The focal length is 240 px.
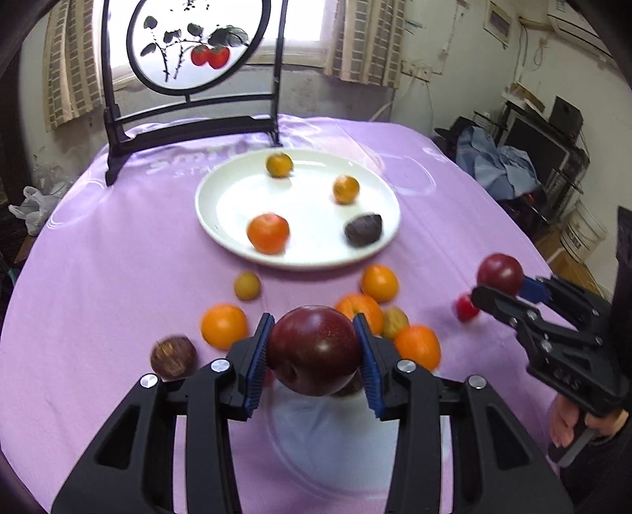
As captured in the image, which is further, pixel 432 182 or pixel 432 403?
pixel 432 182

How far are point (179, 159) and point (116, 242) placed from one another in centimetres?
21.5

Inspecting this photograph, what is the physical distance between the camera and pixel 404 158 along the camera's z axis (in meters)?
0.453

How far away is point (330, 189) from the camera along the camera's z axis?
34.4cm

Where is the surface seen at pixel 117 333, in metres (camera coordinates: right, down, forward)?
(-0.186, 0.070, 0.168)

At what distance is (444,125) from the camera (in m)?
1.105

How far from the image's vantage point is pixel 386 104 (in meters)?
0.984

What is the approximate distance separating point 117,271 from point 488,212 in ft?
1.979

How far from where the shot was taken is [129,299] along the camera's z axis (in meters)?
0.194

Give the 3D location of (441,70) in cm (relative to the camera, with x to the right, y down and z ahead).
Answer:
(69.0, -101.2, 86.3)

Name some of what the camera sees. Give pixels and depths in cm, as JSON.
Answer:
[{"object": "white oval plate", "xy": [221, 197], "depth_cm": 29.9}, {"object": "dark red plum", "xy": [313, 349], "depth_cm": 8.7}]

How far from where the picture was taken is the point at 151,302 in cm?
19.8

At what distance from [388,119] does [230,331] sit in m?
1.246

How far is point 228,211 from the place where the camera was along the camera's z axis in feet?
0.942

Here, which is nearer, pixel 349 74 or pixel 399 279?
pixel 399 279

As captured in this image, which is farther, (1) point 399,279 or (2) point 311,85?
(2) point 311,85

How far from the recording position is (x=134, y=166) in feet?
1.206

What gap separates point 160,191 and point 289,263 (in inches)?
10.08
